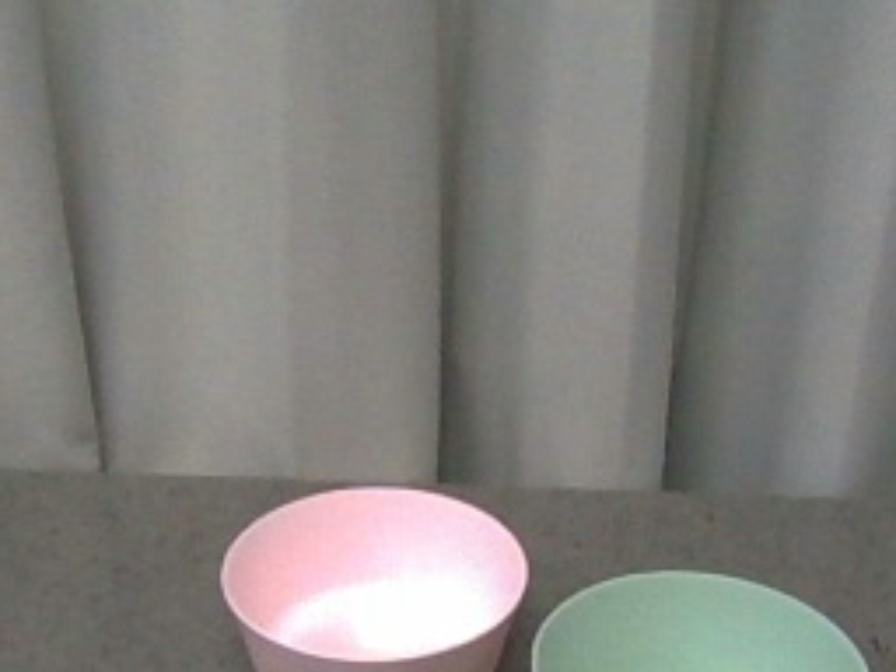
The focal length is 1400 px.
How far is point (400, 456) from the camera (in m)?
0.710
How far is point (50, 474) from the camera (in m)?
0.715
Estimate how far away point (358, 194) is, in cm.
62.4
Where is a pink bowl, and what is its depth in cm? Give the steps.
Position in the image: (372, 596)
Opposite edges: (232, 609), (516, 609)
Size in pixels = 516 − 232 = 284 px
Physical size ≈ 11.3 cm
Depth = focal length × physical size ÷ size in pixels = 1400 × 11.3 ÷ 284 = 55.7 cm
